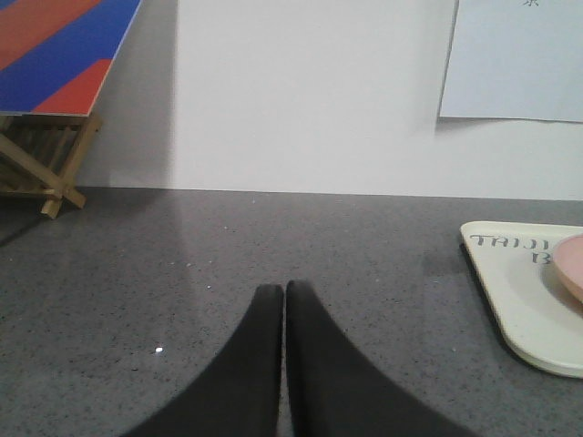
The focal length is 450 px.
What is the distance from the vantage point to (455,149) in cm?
66.0

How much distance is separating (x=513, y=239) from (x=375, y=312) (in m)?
0.236

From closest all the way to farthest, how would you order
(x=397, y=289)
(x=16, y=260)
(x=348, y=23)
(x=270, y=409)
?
(x=270, y=409), (x=397, y=289), (x=16, y=260), (x=348, y=23)

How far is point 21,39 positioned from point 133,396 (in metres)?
0.429

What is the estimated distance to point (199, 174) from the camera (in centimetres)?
71.8

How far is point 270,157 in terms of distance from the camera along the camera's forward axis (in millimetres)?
696

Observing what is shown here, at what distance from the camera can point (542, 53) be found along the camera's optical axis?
595 millimetres

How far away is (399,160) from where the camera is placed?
67.6 centimetres

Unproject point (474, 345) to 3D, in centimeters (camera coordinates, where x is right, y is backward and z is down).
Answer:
(15.1, -34.9, 11.3)

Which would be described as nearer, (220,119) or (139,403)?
(139,403)

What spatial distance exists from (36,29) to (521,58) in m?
0.606

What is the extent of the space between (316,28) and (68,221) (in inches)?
16.65

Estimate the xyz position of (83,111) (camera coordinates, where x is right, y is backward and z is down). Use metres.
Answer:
(-0.201, -0.466, -0.091)

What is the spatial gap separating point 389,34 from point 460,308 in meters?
0.392

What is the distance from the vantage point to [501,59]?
60.3cm

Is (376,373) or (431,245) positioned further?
(431,245)

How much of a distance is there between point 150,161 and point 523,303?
549 millimetres

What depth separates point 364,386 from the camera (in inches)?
2.80

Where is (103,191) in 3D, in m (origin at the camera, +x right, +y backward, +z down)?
(-0.273, -0.702, -0.013)

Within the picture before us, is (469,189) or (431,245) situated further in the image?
(469,189)

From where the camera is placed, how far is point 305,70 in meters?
0.648

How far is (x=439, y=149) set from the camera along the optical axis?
66.3 centimetres

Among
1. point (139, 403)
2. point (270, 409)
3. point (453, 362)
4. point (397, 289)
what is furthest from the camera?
point (397, 289)
